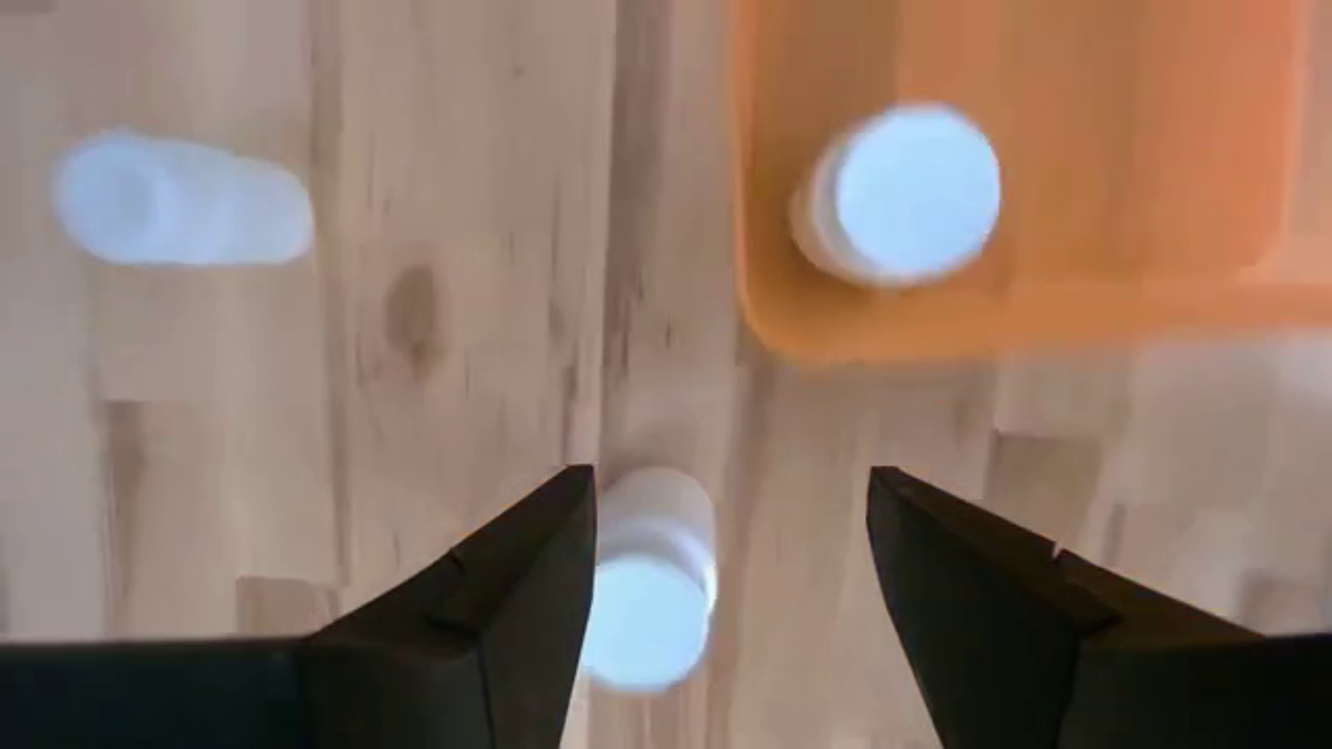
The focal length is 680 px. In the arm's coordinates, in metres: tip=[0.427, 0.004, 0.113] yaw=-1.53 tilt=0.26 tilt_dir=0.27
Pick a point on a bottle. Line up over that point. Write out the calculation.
Bottle: pixel (163, 200)
Going straight down, the gripper lands at: (730, 393)
Gap right in the picture: about -0.142 m
Gap up in the picture: about 0.055 m
Picture right, in the arm's axes = (cos(yaw), sin(yaw)) = (cos(-1.53), sin(-1.53)) = (0.041, -0.999)
Picture up, in the arm's axes = (-sin(yaw), cos(yaw)) = (0.999, 0.041)
Move = gap right * picture right + gap up * picture up = -0.142 * (0.041, -0.999) + 0.055 * (0.999, 0.041) = (0.049, 0.144) m
New position = tip + move = (0.427, 0.004) + (0.049, 0.144) = (0.476, 0.148) m
Distance to move = sqrt(0.049^2 + 0.144^2) = 0.152 m
Lined up already (within 0.02 m)? 0.152 >= 0.02, so no
